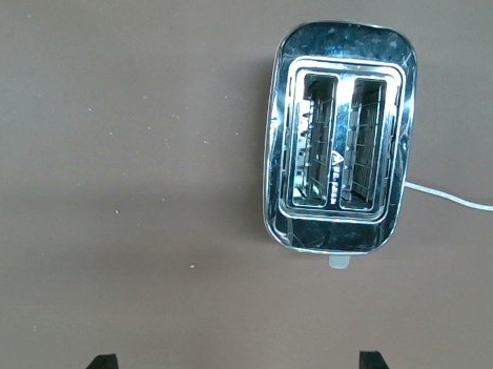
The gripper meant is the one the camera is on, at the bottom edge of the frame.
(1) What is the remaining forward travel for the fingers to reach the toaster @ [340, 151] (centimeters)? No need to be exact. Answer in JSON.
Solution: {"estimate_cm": 28}
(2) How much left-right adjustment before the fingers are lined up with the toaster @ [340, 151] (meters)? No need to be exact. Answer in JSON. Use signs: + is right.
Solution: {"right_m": 0.09}
